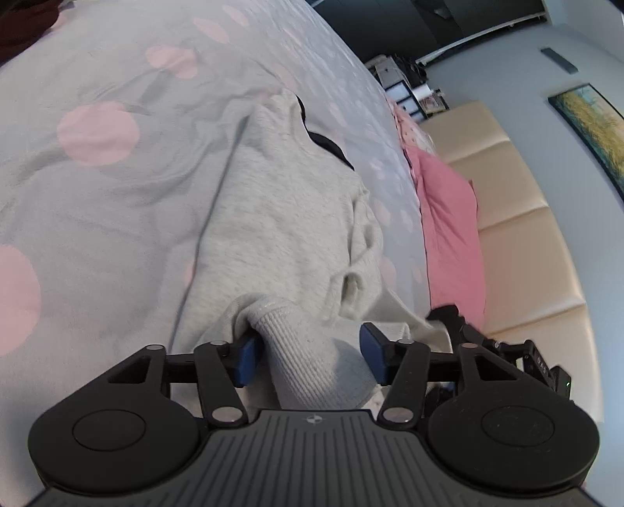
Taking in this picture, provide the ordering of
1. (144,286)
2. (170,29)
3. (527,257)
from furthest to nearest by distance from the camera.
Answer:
(527,257)
(170,29)
(144,286)

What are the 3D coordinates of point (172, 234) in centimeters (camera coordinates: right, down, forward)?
(-10.3, -1.8, 19.2)

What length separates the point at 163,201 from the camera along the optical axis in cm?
19.3

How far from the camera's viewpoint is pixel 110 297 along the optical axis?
0.144 metres

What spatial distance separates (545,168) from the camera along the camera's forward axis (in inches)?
40.89

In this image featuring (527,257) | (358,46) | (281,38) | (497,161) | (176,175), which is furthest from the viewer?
(358,46)

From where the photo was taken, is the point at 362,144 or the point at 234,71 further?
the point at 362,144

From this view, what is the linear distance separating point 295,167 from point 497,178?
127.8 cm

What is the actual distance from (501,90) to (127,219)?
2062 millimetres

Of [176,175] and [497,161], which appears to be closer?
[176,175]

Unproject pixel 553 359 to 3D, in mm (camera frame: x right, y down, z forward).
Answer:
(850, 357, 731)

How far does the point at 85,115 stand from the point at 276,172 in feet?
0.586

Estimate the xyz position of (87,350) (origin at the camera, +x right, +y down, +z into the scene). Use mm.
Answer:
(-130, 52, 122)

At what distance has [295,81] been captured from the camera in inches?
17.31

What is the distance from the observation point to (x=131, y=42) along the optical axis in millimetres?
194

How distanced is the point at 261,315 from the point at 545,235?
1239 millimetres

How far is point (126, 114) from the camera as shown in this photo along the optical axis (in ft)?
0.592

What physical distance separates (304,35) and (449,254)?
73.4 centimetres

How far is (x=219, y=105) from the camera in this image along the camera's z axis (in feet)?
0.892

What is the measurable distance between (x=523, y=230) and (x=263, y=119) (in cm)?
117.0

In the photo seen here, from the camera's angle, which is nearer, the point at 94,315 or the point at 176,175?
the point at 94,315

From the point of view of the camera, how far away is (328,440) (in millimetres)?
52

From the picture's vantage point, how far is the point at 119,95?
0.177 m
